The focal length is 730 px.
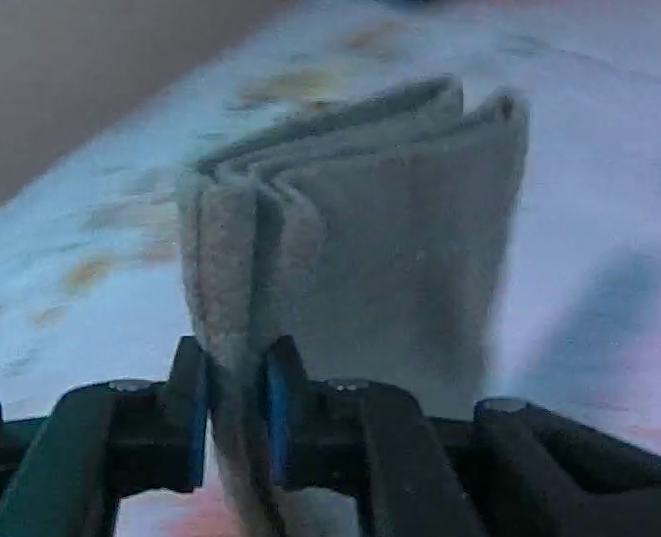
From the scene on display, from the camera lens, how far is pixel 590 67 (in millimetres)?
546

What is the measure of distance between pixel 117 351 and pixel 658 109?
17.79 inches

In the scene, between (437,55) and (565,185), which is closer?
(565,185)

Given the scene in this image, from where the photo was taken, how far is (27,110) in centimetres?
169.9

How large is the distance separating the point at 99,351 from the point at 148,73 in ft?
4.313

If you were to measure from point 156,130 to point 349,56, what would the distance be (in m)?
0.358

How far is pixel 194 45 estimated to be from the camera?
5.773ft

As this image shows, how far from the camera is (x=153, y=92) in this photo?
5.811 feet

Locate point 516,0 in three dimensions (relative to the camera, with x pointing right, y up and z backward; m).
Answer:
(0.210, 0.286, -0.743)

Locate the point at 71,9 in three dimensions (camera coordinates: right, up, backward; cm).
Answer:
(-63.6, 63.7, -164.5)

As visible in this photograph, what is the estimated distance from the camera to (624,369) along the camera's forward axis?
12.30 inches

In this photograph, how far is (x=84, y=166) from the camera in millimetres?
1162

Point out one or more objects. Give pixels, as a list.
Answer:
- pants (352, 222)

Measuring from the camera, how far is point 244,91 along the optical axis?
3.281 feet

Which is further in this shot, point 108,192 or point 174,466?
point 108,192

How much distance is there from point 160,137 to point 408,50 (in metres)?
0.423

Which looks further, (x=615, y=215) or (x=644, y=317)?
(x=615, y=215)

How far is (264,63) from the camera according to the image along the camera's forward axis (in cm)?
107.2
